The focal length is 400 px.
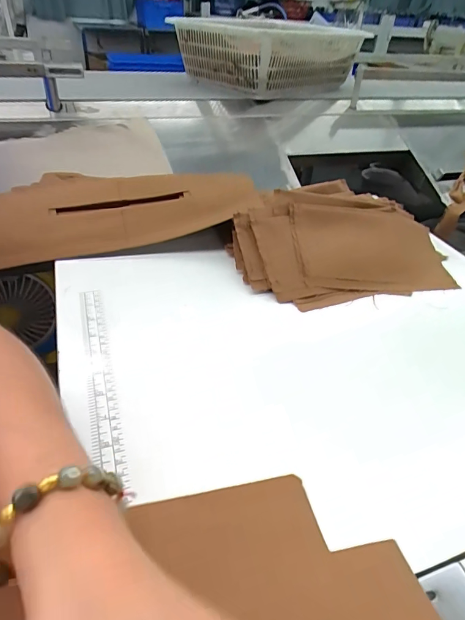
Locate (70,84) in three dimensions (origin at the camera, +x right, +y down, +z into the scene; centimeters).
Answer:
(-31.0, -43.3, 77.5)

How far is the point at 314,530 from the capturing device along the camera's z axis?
0.264 meters

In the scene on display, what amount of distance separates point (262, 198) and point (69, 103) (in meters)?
0.553

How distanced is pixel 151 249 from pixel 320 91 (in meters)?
0.762

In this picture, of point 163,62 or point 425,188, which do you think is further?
point 163,62

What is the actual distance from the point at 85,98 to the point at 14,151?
0.676 feet

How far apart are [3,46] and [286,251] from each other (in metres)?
1.036

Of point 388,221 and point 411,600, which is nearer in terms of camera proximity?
point 411,600

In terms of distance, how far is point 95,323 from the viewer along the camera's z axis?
48.1 cm

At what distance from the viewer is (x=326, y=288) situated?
1.526 feet

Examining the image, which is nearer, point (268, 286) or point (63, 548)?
point (63, 548)

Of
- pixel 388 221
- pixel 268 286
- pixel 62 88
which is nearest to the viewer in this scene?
pixel 268 286

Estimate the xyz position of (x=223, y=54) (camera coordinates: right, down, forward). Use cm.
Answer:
(-2.2, -60.0, 94.8)

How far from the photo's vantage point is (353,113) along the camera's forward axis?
1033mm

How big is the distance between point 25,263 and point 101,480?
1.232 ft

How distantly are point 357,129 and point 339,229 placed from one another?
675mm

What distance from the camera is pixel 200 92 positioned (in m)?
1.016

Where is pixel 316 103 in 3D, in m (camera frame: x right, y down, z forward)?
(0.213, -0.523, 1.025)

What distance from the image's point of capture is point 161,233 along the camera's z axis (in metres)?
0.511

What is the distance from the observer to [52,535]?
0.164m

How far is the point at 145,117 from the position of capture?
2.754 ft

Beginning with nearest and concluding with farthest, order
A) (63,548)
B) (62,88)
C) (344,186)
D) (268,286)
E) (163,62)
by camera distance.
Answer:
(63,548), (268,286), (344,186), (62,88), (163,62)

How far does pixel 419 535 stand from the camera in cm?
47.8
